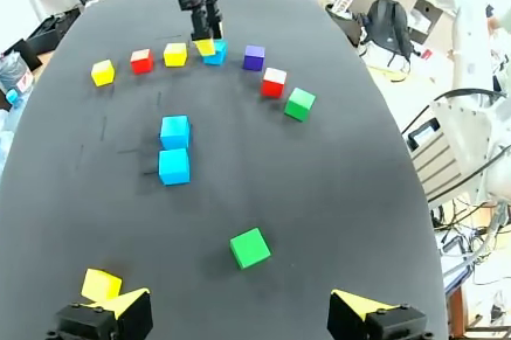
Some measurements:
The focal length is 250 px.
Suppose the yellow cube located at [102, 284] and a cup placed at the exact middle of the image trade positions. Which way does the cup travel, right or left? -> left
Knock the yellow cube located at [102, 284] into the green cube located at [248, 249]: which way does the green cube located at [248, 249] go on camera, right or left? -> right
